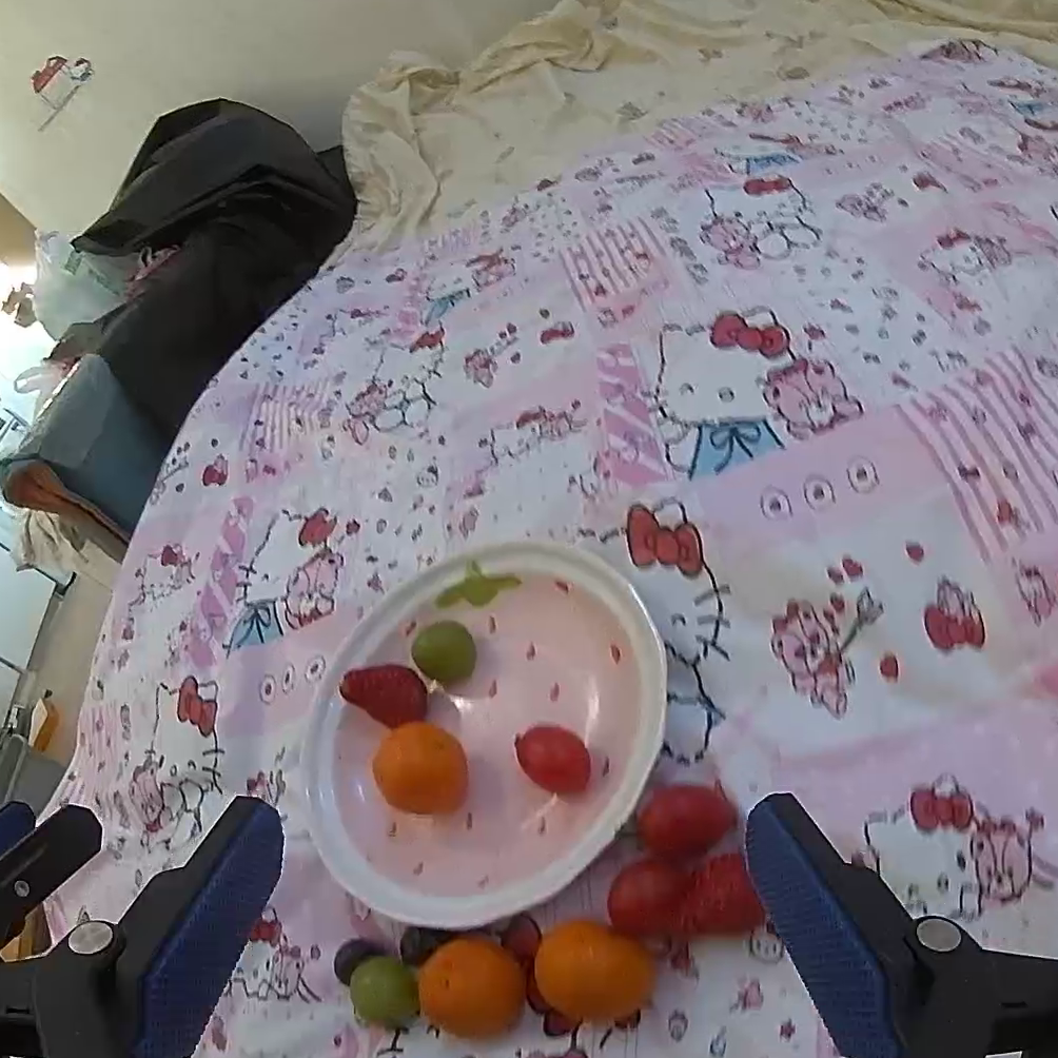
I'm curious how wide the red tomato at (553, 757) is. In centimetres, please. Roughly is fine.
3 centimetres
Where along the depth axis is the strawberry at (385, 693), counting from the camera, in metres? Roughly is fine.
0.33 metres
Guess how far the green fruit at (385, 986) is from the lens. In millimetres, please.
247 millimetres
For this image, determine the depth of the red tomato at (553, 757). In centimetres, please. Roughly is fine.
27 centimetres
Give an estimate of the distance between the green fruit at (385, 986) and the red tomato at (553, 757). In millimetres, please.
127 millimetres
